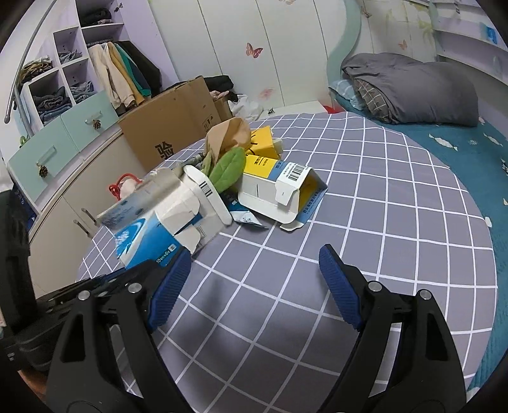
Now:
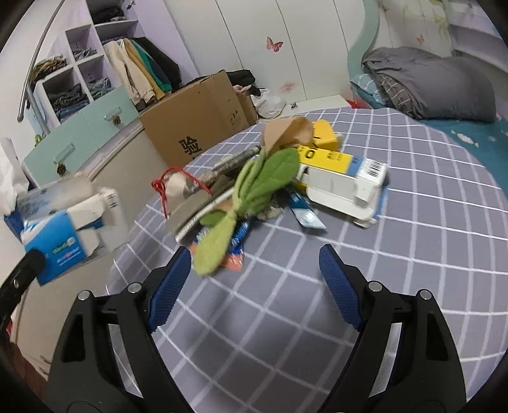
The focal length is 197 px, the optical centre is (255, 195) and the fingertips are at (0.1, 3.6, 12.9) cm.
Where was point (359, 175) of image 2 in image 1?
[279, 180]
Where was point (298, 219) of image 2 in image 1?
[238, 221]
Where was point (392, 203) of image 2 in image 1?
[325, 208]
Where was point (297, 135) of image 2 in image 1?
[235, 139]
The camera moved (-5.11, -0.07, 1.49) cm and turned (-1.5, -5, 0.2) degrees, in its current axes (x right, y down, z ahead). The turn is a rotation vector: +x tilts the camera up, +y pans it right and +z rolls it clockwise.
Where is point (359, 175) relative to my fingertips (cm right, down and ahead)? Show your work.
In image 1: (279, 180)
Lens distortion: too large to triangulate
Depth ~ 14.3 cm
Right of the camera ~ 8.5 cm
Down from the camera ~ -1.6 cm
Offset = (right, down, depth) - fingertips = (8.5, -1.6, 14.3) - (0.1, 3.6, 12.9) = (8.4, -5.2, 1.4) cm
Would the fingertips close on that exact spot? no
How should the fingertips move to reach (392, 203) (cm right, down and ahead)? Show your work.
In image 1: (325, 208)
Lens distortion: too large to triangulate
Depth ~ 15.9 cm
Right of the camera ~ 13.5 cm
Down from the camera ~ 0.8 cm
Offset = (right, down, depth) - fingertips = (13.5, 0.8, 15.9) - (0.1, 3.6, 12.9) = (13.4, -2.8, 3.0) cm
Would the fingertips close on that exact spot? no
